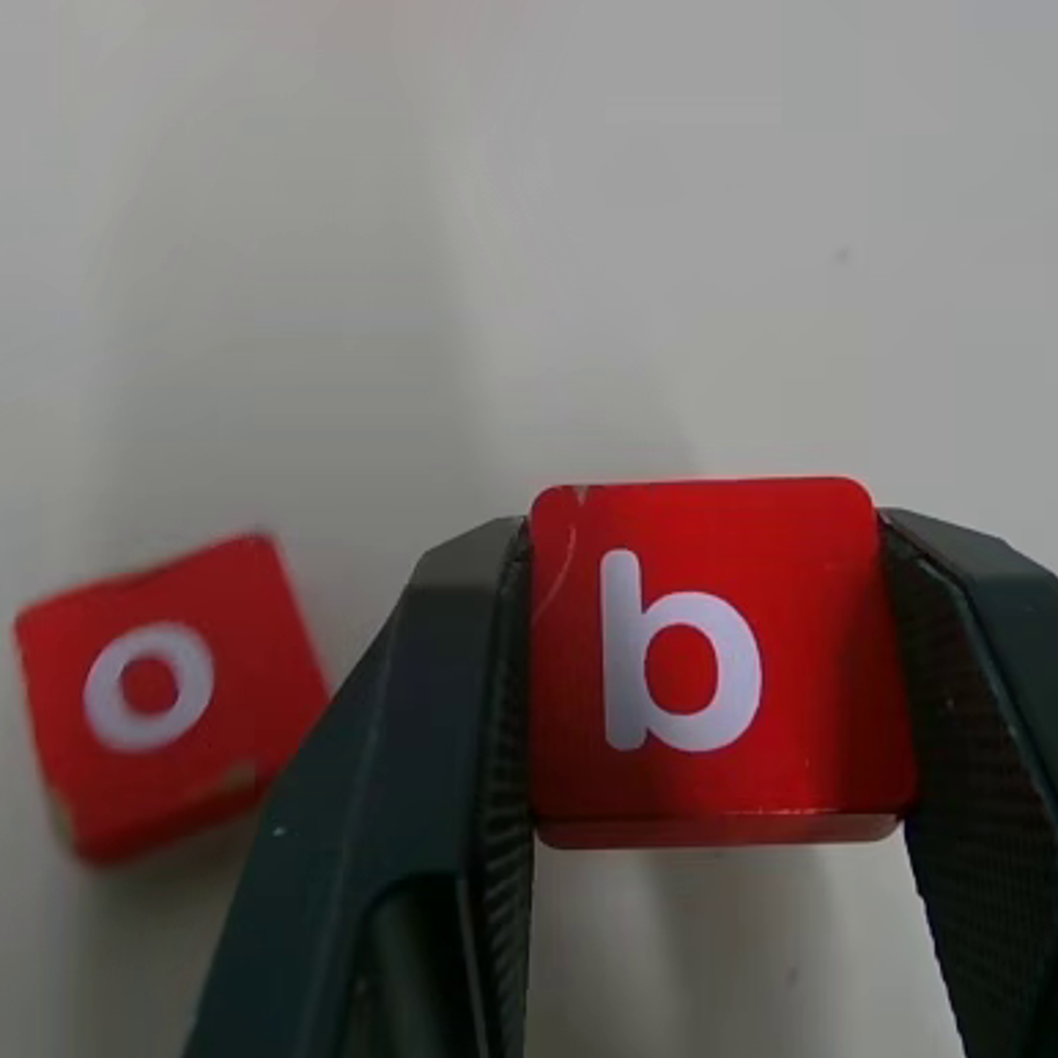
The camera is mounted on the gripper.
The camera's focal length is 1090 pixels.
What's the z-distance of the red letter block located at (x=176, y=689) from the camera?
A: 0.072 meters
B: 0.117 meters
Answer: B
From this photo, how wide is the red letter block located at (x=176, y=689)?
A: 0.060 meters
B: 0.030 meters
C: 0.120 meters
Answer: B
